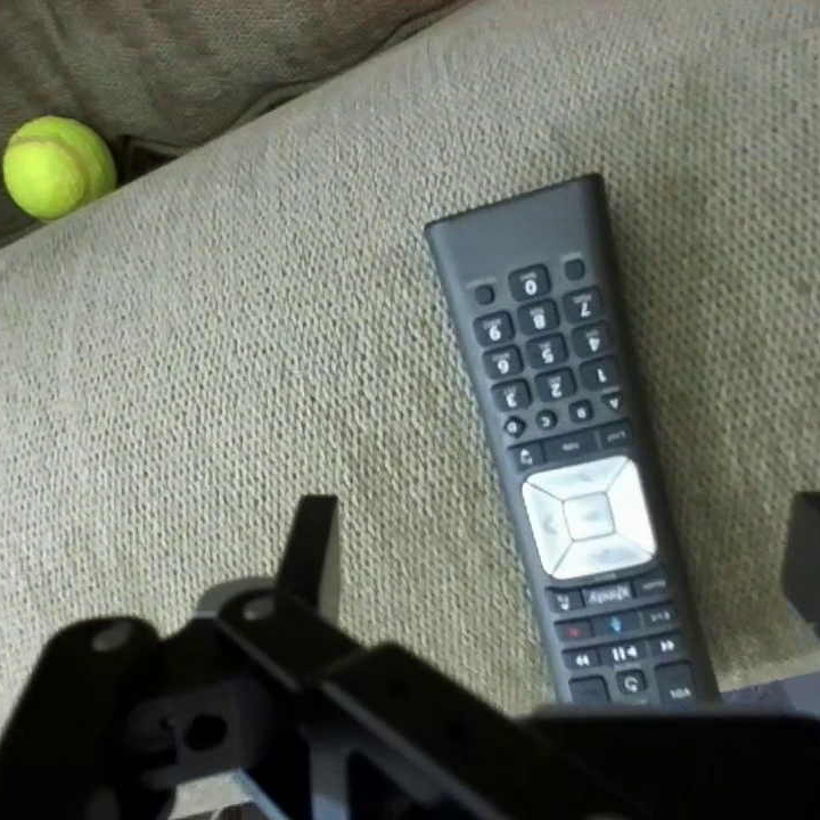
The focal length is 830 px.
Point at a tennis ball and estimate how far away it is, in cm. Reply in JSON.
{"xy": [58, 167], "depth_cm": 47.2}
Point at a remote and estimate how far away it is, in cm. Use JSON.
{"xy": [558, 354], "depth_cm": 22.7}
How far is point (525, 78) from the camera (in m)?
0.276
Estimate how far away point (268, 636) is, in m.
0.108
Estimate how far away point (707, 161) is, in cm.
24.7
